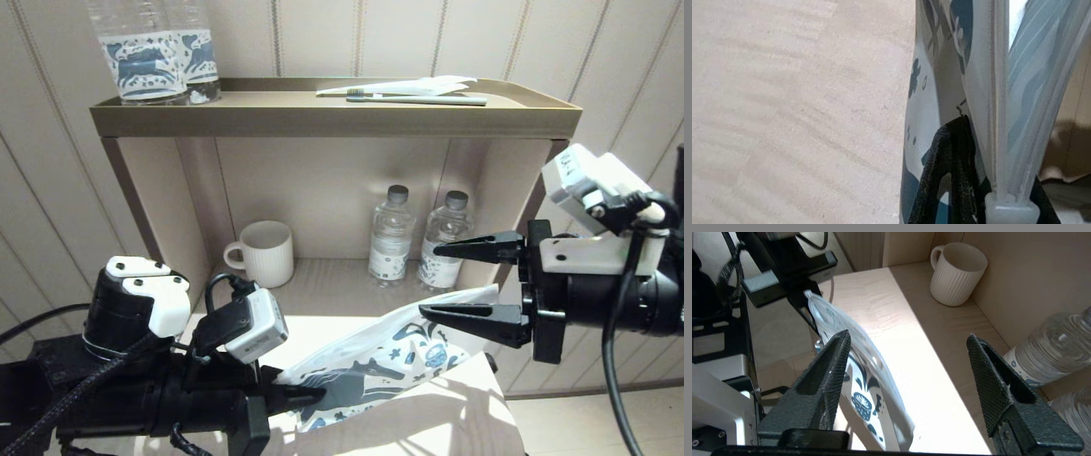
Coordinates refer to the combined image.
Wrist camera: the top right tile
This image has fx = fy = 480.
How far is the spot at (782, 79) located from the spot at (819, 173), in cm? 5.4 cm
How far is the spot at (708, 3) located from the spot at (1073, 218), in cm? 62.2 cm
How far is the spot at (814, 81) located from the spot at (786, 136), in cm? 3.2 cm
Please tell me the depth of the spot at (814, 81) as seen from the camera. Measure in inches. 9.6 in
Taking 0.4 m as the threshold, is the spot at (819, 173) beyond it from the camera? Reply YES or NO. NO
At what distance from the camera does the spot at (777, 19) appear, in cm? 26.2 cm
